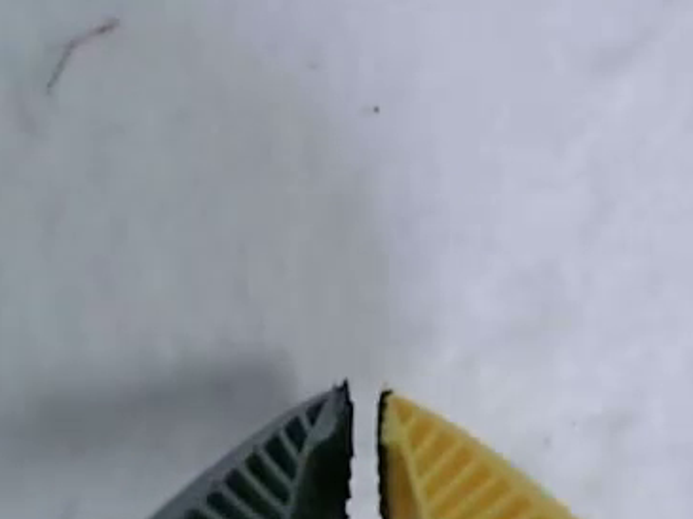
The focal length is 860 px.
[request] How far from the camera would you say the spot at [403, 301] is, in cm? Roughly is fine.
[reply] Approx. 15 centimetres
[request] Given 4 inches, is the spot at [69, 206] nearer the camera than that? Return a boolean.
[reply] False
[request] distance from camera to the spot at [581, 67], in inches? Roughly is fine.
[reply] Approx. 6 inches
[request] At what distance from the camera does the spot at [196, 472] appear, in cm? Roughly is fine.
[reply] Approx. 14 centimetres
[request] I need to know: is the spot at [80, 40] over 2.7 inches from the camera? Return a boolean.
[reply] True
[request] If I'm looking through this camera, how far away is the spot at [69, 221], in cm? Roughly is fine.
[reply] Approx. 14 centimetres
